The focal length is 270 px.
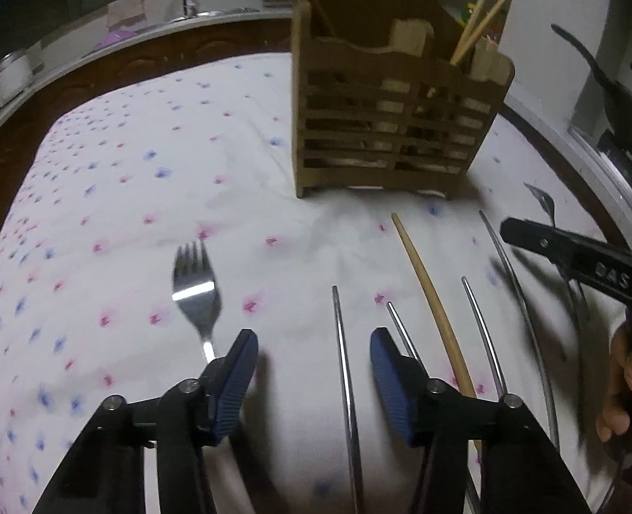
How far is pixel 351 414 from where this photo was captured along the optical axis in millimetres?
120

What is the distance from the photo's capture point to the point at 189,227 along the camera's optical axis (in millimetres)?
174

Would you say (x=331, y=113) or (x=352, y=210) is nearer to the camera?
(x=331, y=113)

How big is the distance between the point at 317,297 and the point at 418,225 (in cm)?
9.8

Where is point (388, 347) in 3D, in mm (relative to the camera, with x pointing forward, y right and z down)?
(107, 30, 37)

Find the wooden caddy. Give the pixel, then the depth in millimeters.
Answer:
[396,118], 155 millimeters

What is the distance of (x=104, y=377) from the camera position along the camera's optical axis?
11.1cm

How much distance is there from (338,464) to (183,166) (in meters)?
0.244

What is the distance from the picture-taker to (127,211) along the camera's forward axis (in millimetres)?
178

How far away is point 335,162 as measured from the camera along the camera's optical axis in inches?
7.15

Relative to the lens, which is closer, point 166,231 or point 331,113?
point 331,113

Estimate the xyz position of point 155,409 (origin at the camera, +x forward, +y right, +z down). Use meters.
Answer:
(0.068, -0.052, 0.049)

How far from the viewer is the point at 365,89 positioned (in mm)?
137

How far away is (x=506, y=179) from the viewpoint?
0.257 metres

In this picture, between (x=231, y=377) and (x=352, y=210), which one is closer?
(x=231, y=377)

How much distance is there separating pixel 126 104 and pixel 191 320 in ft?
1.274

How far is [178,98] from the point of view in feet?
0.973

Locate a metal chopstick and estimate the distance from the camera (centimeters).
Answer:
[339,329], 14.5 centimeters

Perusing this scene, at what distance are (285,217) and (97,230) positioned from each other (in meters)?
0.153
